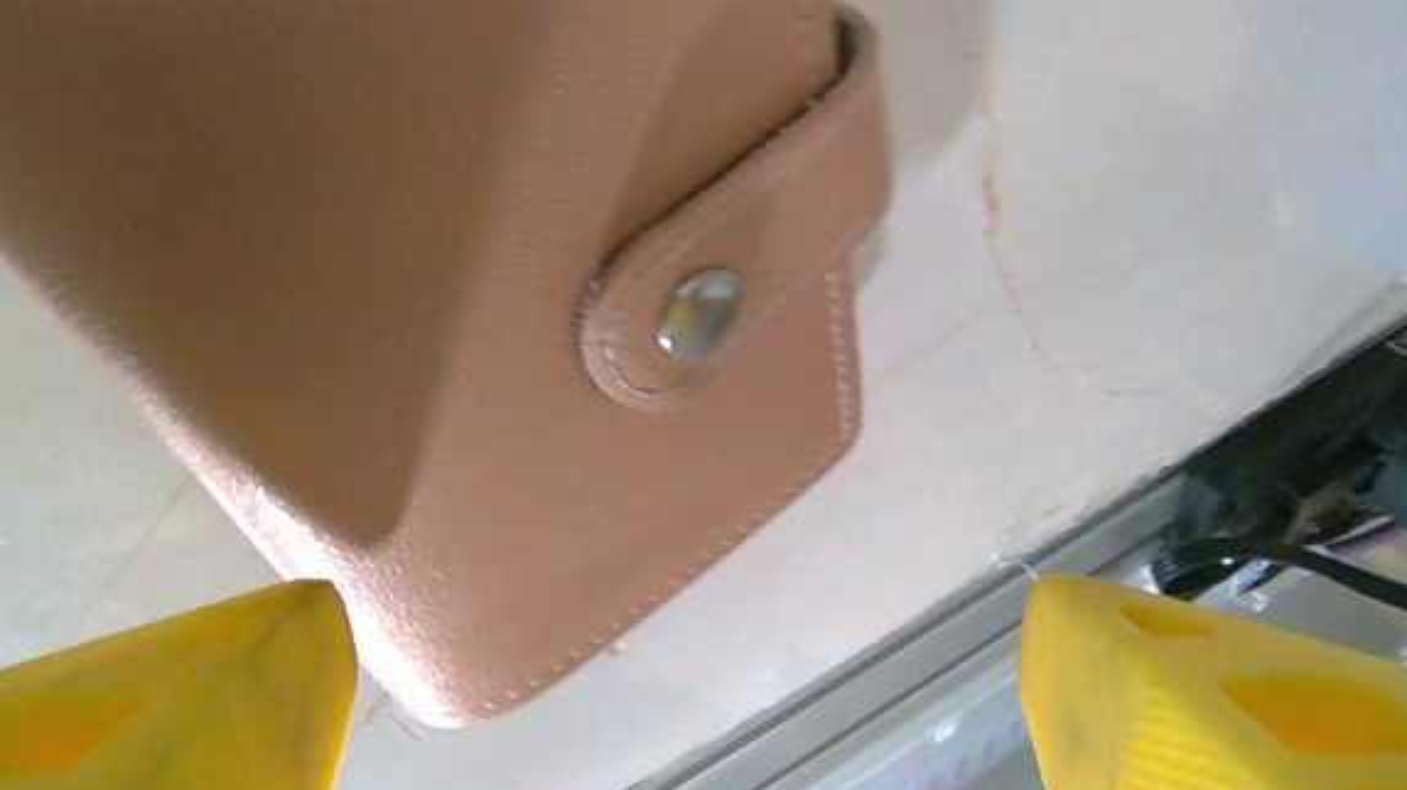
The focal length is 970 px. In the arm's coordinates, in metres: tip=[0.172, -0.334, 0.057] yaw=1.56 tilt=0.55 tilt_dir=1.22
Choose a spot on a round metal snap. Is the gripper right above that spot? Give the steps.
Round metal snap: pixel (698, 320)
Spot straight below the gripper: (596, 496)
Error right in the image ≈ 0.011 m
Error up in the image ≈ 0.023 m
Image right, in the arm's axes = (cos(yaw), sin(yaw)) = (cos(1.56), sin(1.56)) = (0.011, 1.000)
Image up, in the arm's axes = (-sin(yaw), cos(yaw)) = (-1.000, 0.011)
Move = error right * image right + error up * image up = 0.011 * (0.011, 1.000) + 0.023 * (-1.000, 0.011) = (-0.023, 0.011) m
Goal = tip + move = (0.172, -0.334) + (-0.023, 0.011) = (0.149, -0.323) m
Distance to move = sqrt((-0.023)^2 + 0.011^2) = 0.025 m
Lined up (within 0.02 m)? 0.025 >= 0.02, so no
